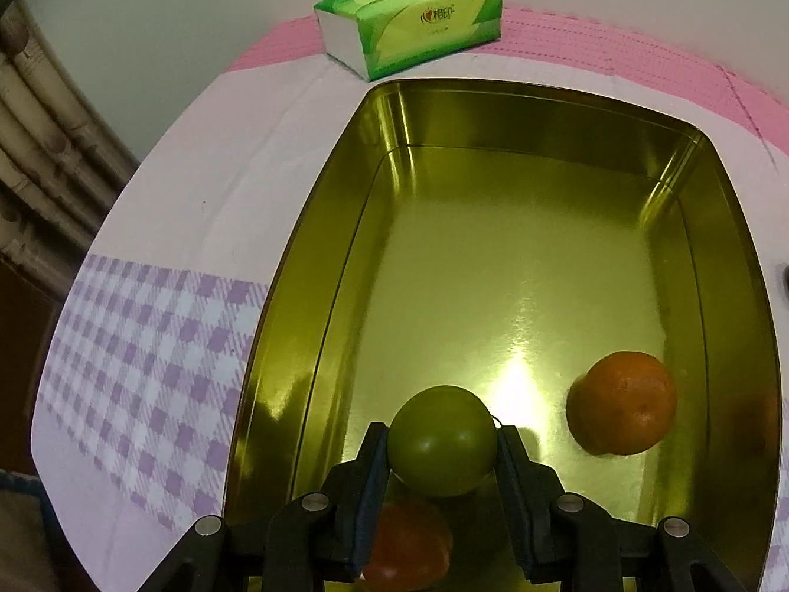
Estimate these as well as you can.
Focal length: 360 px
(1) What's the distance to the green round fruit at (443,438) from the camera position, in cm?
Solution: 10.1 centimeters
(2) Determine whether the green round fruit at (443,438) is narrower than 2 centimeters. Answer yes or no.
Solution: no
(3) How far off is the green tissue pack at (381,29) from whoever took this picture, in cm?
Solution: 18.6 centimeters
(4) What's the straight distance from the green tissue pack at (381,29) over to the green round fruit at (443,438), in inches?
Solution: 10.4 inches
